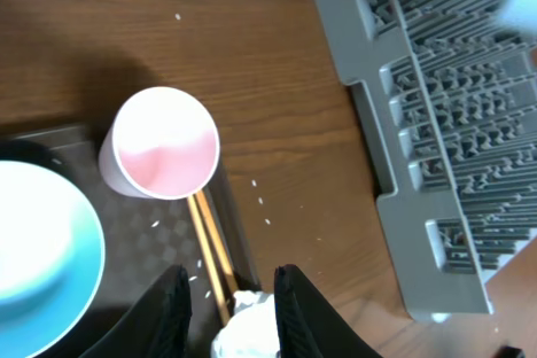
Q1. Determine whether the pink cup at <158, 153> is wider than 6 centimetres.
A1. yes

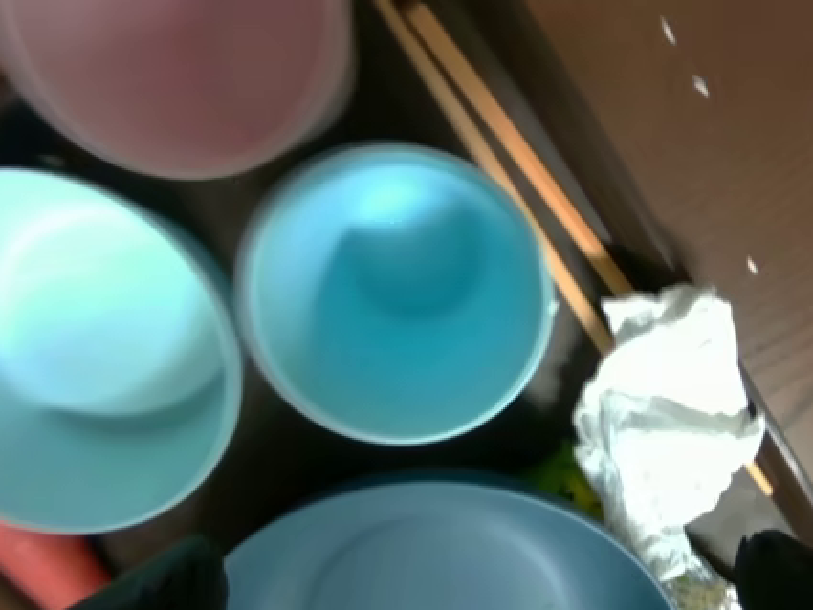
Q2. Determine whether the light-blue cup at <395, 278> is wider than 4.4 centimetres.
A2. yes

